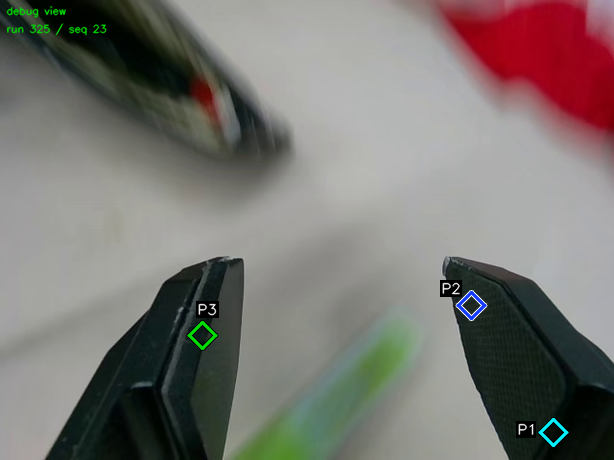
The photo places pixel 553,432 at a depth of six centimetres.
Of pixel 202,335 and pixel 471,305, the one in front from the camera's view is pixel 202,335.
